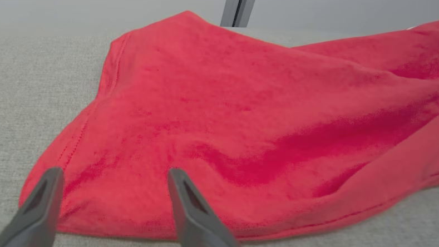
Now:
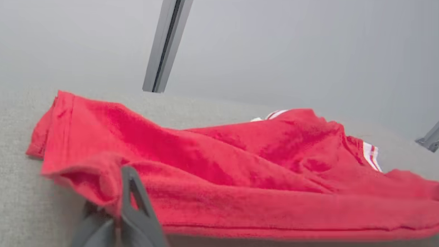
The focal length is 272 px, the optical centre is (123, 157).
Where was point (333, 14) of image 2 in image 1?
out of view
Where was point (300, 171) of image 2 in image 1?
out of view
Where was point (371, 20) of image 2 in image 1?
out of view
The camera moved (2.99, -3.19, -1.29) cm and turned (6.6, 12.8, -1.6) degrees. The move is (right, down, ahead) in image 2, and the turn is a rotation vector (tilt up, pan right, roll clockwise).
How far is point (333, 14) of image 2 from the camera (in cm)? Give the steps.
Match in image 1: out of view, so can't triangulate
Estimated depth ≈ 67.2 cm
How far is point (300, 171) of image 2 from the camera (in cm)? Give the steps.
Match in image 1: out of view, so can't triangulate
Estimated depth ≈ 27.0 cm
